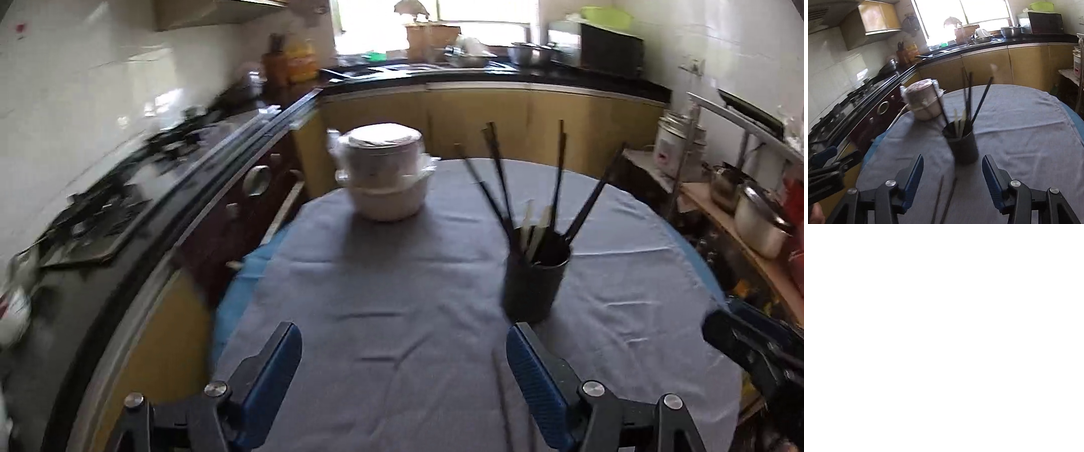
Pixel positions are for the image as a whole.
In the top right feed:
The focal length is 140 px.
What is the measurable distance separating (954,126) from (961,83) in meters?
0.967

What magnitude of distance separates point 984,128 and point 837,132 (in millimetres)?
614

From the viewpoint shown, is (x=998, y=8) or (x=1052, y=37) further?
(x=998, y=8)

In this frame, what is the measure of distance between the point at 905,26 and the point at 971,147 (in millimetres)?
1810

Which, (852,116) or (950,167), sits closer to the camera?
(950,167)

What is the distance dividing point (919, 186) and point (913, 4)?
1.939 metres

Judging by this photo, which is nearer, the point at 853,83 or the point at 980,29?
the point at 853,83

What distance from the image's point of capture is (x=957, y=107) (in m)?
0.637

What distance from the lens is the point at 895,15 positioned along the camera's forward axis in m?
1.386

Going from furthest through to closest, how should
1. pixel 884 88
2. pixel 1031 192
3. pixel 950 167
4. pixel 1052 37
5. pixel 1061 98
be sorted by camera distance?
pixel 1061 98, pixel 1052 37, pixel 884 88, pixel 950 167, pixel 1031 192

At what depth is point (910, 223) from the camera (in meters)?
0.244

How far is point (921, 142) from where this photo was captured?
505 mm

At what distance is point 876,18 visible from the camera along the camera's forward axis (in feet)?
3.442

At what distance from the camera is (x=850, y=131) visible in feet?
1.667

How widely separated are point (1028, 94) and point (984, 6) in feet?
4.838

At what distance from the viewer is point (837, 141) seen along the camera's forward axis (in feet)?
1.426

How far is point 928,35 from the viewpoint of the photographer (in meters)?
1.640

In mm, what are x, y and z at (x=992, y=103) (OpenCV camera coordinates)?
(202, -39, 573)

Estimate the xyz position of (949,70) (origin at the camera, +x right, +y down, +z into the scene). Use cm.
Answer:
(2.7, -38.4, 123.5)

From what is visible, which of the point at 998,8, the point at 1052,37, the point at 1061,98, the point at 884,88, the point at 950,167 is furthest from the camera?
the point at 998,8

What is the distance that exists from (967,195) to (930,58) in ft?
3.884

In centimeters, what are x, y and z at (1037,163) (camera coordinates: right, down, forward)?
(23.1, 12.6, 27.6)

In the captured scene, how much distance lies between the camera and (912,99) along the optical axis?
57.2cm
